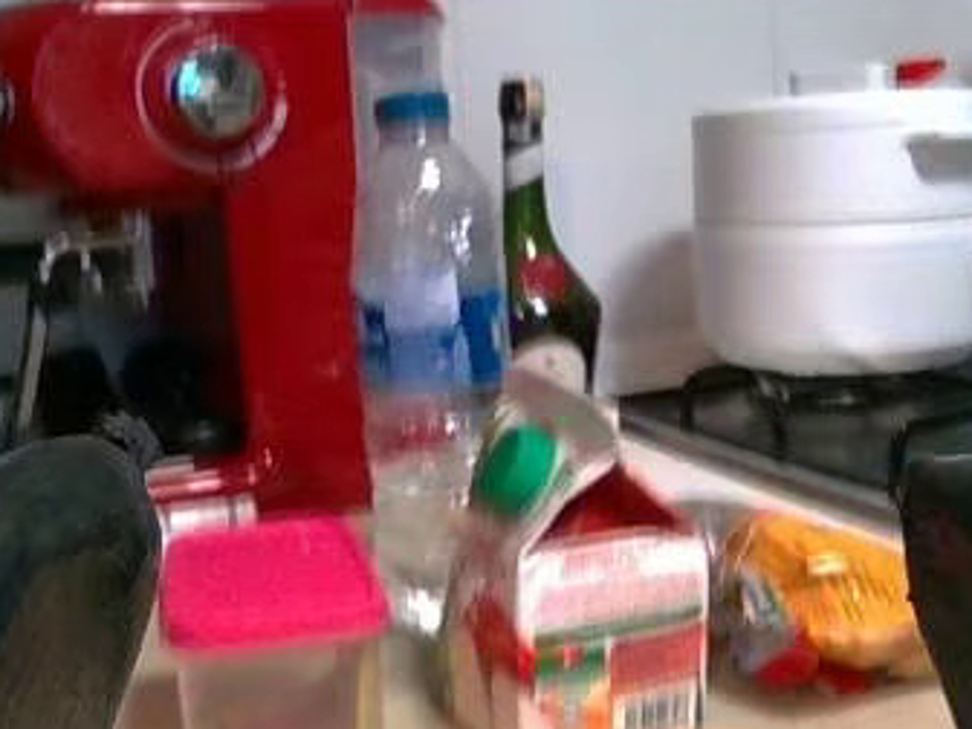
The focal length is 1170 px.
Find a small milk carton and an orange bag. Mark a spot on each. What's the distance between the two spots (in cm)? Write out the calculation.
Small milk carton: at (577, 608), depth ≈ 35.6 cm
Orange bag: at (817, 597), depth ≈ 39.1 cm
Offset across the image ≈ 8.5 cm
Depth offset = 39.1 - 35.6 = 3.5 cm
Straight-line distance = √(offset across the image² + depth offset²) = √(8.5² + 3.5²) = 9.2 cm
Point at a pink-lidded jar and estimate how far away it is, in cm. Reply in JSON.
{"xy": [267, 666], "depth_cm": 32.7}
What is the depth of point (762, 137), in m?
0.752
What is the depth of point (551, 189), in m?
0.923
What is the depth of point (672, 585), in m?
0.366
